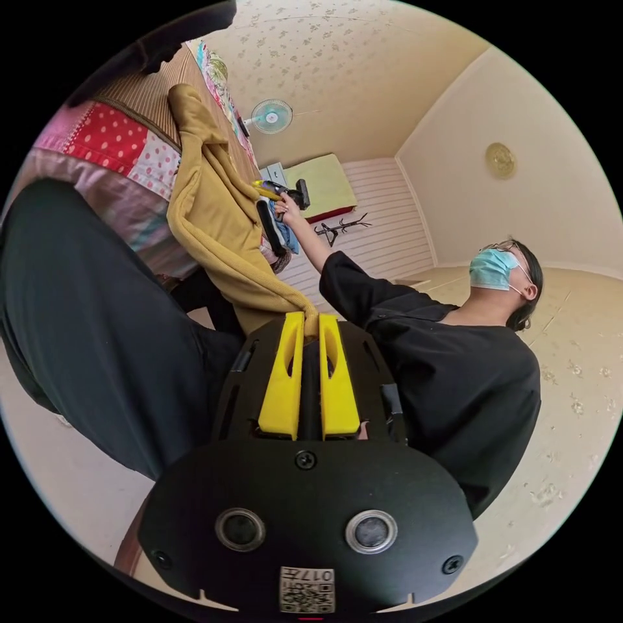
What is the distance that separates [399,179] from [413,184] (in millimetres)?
279

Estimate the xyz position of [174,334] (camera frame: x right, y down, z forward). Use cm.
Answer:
(-14.1, 1.6, 15.1)

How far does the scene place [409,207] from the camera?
109.74 inches

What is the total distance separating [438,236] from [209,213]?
360.7 cm

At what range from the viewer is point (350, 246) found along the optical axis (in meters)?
2.885

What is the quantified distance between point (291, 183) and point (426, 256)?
2.713m

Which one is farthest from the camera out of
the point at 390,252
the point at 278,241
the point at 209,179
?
the point at 390,252

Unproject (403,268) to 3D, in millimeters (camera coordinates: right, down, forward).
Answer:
(1624, -913, 3038)

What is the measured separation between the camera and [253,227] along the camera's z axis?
1.970ft

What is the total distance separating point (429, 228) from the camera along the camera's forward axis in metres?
2.796

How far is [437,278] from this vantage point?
215.3cm

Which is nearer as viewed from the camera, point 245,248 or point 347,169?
point 245,248

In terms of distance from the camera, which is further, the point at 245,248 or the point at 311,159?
the point at 311,159

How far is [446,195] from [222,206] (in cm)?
322.2

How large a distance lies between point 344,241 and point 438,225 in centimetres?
173.4

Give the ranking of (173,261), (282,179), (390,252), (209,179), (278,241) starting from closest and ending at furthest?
1. (209,179)
2. (173,261)
3. (278,241)
4. (282,179)
5. (390,252)

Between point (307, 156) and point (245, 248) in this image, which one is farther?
point (307, 156)

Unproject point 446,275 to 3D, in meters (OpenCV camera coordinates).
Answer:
(1.835, -0.608, 2.128)

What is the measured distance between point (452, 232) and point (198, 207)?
3378mm

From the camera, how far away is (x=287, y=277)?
2891mm

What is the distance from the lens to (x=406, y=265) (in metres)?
3.025

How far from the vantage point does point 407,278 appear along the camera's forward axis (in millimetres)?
2819

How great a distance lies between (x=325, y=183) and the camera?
2345 mm
